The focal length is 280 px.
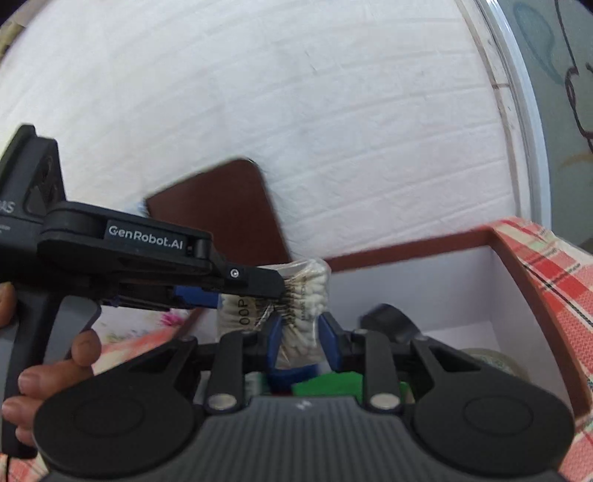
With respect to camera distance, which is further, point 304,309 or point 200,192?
point 200,192

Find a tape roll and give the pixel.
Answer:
[489, 362]

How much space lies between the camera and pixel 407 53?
1.170ft

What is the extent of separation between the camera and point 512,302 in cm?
14.1

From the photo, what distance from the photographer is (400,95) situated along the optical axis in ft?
1.266

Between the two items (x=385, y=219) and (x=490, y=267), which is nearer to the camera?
(x=490, y=267)

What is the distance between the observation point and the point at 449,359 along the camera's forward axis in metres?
0.075

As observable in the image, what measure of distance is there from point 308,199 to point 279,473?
0.432 metres

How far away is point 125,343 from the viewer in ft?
1.549

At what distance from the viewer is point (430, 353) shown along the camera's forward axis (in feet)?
0.251

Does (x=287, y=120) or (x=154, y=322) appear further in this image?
(x=154, y=322)

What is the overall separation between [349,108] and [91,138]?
501 millimetres

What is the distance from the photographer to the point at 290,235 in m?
0.467

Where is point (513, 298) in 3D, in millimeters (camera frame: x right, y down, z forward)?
(136, 28, 139)

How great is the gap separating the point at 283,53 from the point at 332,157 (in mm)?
201

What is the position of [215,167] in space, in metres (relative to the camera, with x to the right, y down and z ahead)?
(-0.142, -0.142, 0.412)

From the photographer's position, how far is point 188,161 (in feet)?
1.389

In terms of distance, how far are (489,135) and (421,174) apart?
0.574 feet
